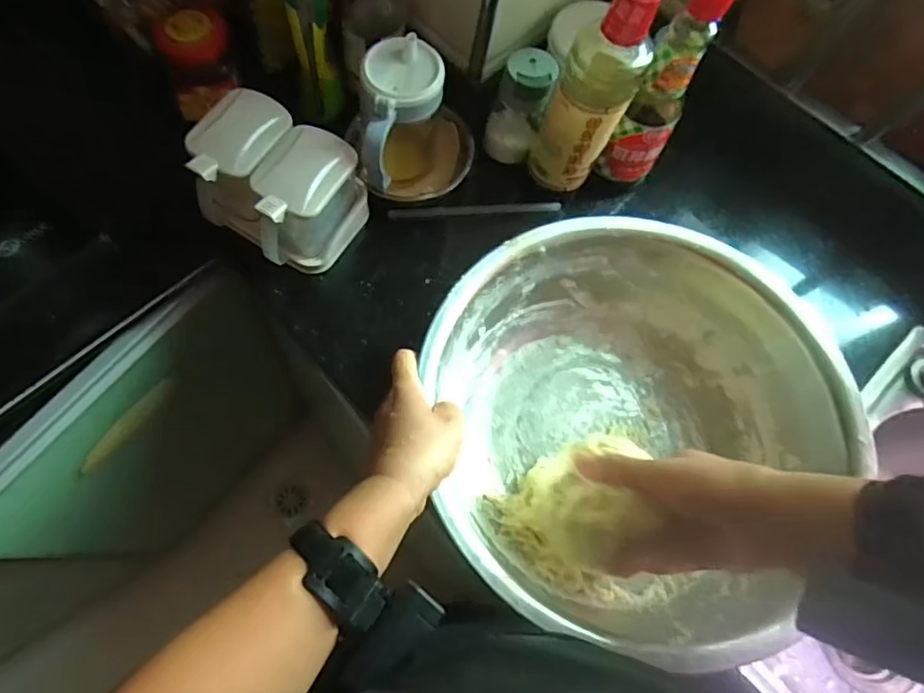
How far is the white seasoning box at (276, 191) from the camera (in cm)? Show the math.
Opposite edges: (193, 126), (357, 234)
True size ≈ 19.3 cm
Apparent size = √((357 - 193)² + (234 - 126)²) = 196 px
Focal length ≈ 560 px
Distance from the camera = focal length · true size / apparent size = 560 · 19.3 / 196 = 55.1 cm
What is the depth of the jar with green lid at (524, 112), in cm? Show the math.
Opposite edges: (539, 48), (496, 161)
True size ≈ 12.5 cm
Apparent size = √((539 - 496)² + (161 - 48)²) = 121 px
Distance from the camera = focal length · true size / apparent size = 560 · 12.5 / 121 = 57.9 cm
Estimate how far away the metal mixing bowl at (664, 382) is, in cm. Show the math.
Opposite edges: (664, 221), (667, 672)
True size ≈ 38.2 cm
Apparent size = √((667 - 664)² + (672 - 221)²) = 451 px
Distance from the camera = focal length · true size / apparent size = 560 · 38.2 / 451 = 47.4 cm
